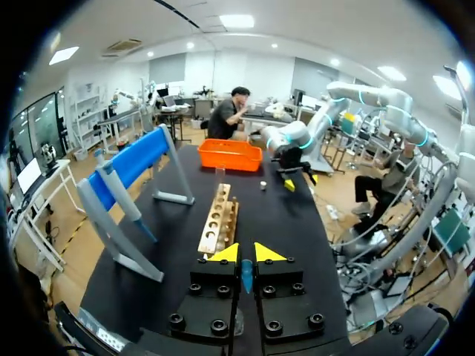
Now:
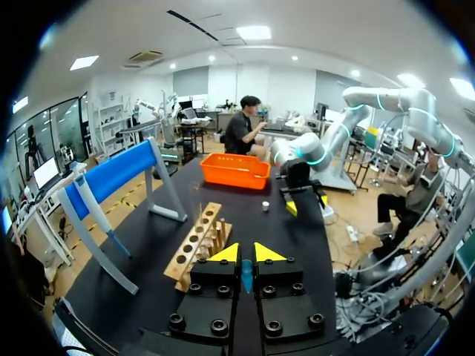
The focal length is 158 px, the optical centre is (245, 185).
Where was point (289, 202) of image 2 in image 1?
[286, 180]
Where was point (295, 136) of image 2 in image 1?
[275, 122]
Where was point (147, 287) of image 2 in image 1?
[171, 272]
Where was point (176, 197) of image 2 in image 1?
[185, 181]
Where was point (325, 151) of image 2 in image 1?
[311, 137]
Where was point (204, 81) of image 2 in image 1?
[180, 68]
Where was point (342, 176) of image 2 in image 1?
[319, 159]
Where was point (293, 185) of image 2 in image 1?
[287, 166]
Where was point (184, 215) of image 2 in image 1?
[192, 198]
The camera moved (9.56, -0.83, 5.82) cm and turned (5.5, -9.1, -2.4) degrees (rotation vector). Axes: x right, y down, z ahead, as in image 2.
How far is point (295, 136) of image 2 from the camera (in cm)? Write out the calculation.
Same point in image 1: (275, 122)
Lens distortion: too large to triangulate
Depth ≈ 169.7 cm
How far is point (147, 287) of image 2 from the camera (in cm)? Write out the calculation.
Same point in image 1: (171, 272)
Lens distortion: too large to triangulate
Depth ≈ 26.5 cm
